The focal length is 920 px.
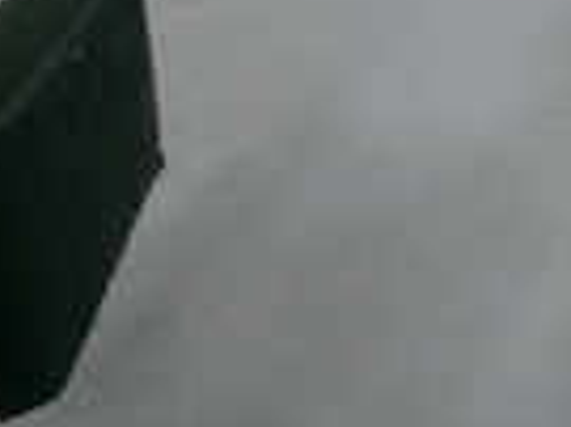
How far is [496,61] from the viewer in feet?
0.438

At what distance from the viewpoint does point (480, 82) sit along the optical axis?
0.435 ft

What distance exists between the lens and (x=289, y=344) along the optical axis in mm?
122

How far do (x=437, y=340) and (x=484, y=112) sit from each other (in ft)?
0.111

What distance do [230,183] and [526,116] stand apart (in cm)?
4.4

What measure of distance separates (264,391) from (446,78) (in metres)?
0.051

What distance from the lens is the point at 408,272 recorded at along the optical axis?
4.88 inches

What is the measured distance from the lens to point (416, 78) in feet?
0.438

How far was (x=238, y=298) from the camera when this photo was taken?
0.124 m

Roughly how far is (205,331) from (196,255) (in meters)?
0.010

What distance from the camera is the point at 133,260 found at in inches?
4.99

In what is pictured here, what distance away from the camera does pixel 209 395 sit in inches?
4.73

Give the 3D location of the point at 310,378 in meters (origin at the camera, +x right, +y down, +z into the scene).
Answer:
(0.004, 0.021, 0.120)

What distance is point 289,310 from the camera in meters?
0.123

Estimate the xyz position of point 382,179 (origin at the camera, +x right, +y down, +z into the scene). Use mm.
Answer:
(14, -5, 128)

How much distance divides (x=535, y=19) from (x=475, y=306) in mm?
46

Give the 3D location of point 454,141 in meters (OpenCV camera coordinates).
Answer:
(0.024, -0.010, 0.130)
